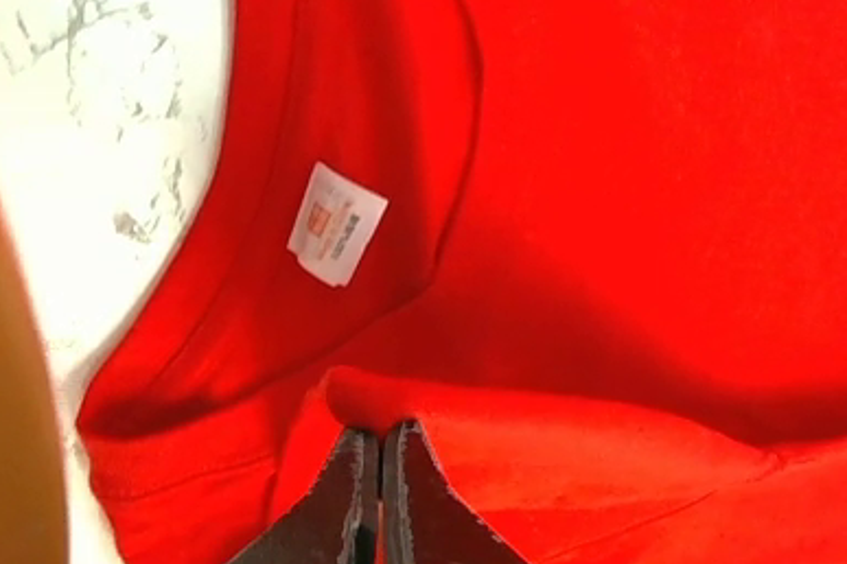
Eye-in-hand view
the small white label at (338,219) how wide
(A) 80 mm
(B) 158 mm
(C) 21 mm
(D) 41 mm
C
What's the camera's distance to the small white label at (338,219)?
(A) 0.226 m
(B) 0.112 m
A
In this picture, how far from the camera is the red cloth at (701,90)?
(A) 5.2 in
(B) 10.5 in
B
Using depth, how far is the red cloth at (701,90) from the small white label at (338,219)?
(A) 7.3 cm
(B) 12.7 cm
B
